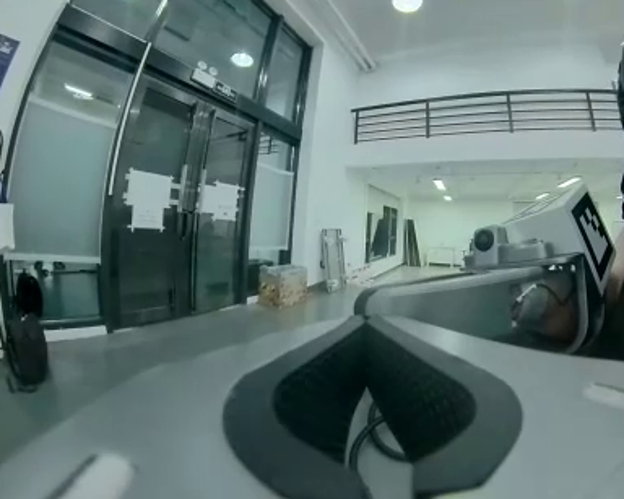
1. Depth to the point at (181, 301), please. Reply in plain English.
The camera is 8.6 feet from the point at (181, 301).
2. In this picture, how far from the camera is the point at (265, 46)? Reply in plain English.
Approximately 9.4 feet.
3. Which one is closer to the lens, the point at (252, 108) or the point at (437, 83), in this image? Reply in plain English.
The point at (252, 108) sits closer.
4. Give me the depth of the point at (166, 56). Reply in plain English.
It's 6.0 feet away.
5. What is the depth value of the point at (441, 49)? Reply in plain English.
Depth: 10.3 feet.
